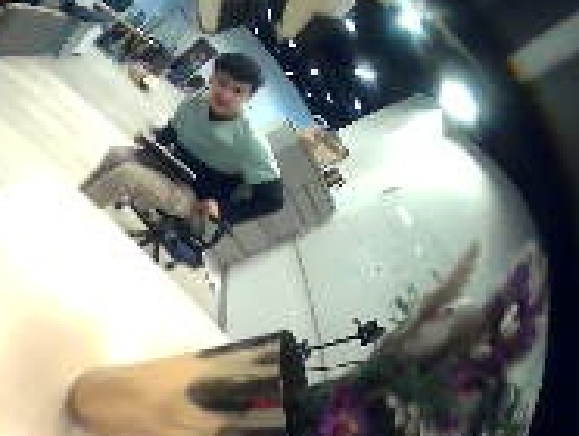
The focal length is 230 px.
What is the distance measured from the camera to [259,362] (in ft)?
0.514

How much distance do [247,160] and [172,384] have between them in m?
1.027

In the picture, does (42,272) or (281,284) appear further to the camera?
(281,284)

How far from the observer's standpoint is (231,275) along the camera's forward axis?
255.7 centimetres

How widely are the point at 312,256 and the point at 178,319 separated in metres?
1.973

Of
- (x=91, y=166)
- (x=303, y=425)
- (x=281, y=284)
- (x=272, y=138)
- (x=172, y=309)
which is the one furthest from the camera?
(x=272, y=138)

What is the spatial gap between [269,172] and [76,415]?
1098 mm

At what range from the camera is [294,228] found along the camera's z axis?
2661 millimetres

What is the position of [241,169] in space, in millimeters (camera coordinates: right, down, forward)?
(-199, -216, 1116)

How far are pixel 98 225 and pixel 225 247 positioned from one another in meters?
2.301

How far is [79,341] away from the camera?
0.193 meters

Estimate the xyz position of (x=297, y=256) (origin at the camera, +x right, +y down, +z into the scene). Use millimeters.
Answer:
(77, 360, 2449)

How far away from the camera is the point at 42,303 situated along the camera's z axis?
163 millimetres

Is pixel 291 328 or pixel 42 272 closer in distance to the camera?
pixel 42 272

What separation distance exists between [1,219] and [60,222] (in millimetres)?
106

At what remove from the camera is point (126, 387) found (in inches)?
5.64

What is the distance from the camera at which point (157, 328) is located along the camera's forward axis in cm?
36.7

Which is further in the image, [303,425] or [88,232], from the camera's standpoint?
[88,232]

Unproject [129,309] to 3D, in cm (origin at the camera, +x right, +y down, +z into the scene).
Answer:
(-26.0, 15.3, 31.9)

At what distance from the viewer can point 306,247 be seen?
98.46 inches

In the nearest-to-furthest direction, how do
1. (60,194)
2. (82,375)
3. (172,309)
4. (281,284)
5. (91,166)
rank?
(82,375) < (60,194) < (172,309) < (91,166) < (281,284)

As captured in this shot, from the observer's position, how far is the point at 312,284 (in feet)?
6.910

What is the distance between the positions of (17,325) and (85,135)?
6.871 feet
